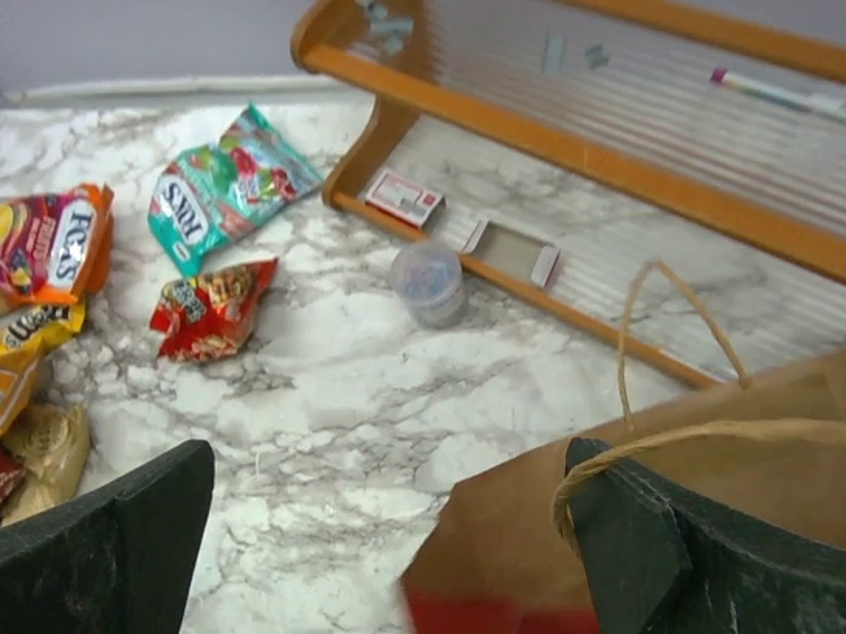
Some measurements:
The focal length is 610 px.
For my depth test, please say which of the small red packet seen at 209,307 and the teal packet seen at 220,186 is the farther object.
the teal packet
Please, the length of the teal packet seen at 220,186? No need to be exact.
169 millimetres
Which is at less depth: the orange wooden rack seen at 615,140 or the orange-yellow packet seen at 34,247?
the orange wooden rack
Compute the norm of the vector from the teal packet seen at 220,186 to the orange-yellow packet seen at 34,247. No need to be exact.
192 millimetres
